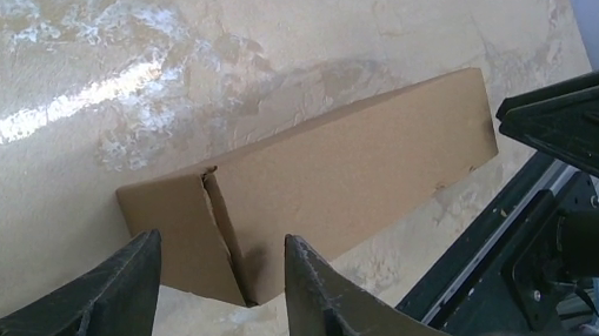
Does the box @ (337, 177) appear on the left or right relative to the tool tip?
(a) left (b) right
(b) right
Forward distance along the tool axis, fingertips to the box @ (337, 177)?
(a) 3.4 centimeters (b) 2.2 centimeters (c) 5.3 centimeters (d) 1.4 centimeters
(a) 3.4 centimeters
